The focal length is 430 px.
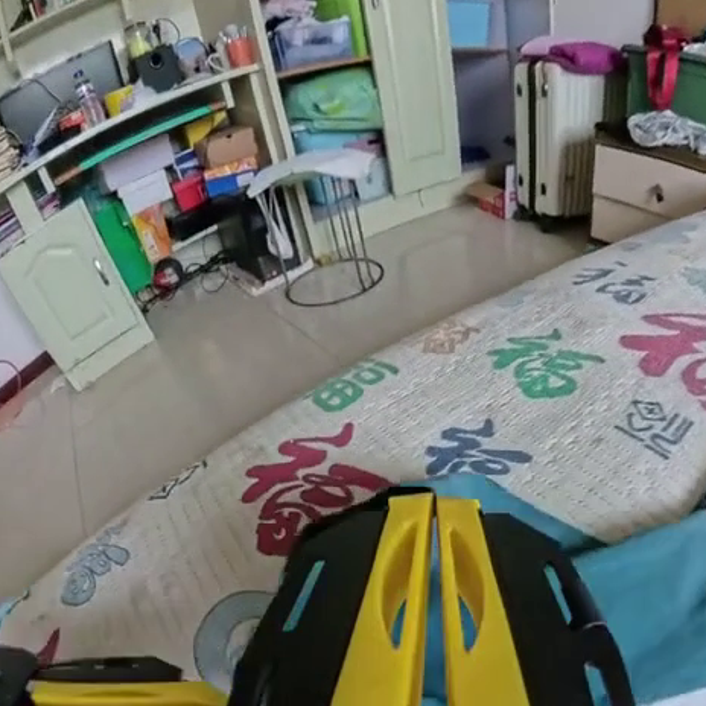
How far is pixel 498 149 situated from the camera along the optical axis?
274.3 centimetres

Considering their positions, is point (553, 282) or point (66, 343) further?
point (66, 343)

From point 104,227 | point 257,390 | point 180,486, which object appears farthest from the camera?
point 104,227

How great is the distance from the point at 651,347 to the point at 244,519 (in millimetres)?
529

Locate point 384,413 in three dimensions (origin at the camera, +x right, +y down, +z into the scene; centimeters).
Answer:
(3.4, 6.4, 47.0)

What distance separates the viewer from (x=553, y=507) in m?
0.320

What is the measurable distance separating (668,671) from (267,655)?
279 millimetres

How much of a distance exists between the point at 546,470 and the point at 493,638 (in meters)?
0.335

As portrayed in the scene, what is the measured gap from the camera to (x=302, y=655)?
0.064 meters

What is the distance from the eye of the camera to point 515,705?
0.047 m

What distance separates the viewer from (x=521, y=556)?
0.081m

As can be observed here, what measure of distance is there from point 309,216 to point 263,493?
201.6 centimetres

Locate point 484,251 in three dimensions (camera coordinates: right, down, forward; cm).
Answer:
(61.4, -51.7, 208.9)

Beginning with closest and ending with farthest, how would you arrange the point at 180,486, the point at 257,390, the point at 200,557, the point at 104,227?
1. the point at 200,557
2. the point at 180,486
3. the point at 257,390
4. the point at 104,227

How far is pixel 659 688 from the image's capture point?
0.539 ft

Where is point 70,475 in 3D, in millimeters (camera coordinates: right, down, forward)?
(-1169, 392, 1551)

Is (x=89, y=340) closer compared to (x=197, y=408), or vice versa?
(x=197, y=408)

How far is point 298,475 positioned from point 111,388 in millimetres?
1908

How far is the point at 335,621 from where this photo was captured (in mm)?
70

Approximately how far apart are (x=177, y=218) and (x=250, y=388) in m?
1.258

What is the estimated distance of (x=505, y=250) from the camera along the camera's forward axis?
2069 mm

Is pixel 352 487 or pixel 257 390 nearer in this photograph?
pixel 352 487

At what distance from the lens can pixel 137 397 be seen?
71.92 inches
